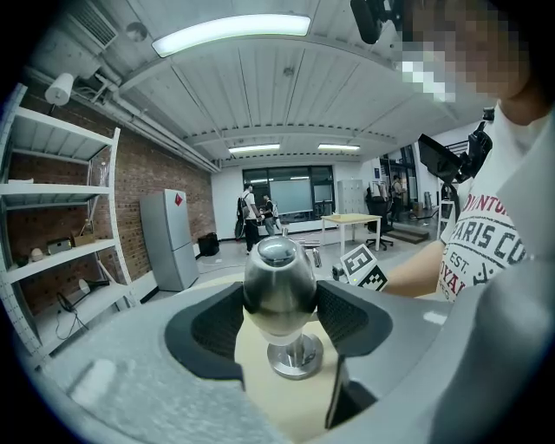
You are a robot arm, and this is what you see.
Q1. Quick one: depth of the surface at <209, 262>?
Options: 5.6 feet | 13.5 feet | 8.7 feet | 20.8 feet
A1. 8.7 feet

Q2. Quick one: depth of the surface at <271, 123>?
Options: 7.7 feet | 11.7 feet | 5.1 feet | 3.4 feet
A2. 7.7 feet

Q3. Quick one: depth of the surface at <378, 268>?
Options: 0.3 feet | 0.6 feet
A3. 0.6 feet

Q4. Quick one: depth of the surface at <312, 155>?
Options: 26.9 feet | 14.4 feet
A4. 14.4 feet

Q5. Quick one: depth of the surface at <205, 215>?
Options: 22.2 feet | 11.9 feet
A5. 11.9 feet

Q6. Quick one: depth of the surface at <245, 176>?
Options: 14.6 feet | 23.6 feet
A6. 14.6 feet

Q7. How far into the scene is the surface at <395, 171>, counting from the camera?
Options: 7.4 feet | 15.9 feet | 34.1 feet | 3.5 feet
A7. 15.9 feet

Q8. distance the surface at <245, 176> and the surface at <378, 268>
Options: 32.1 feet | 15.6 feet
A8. 15.6 feet

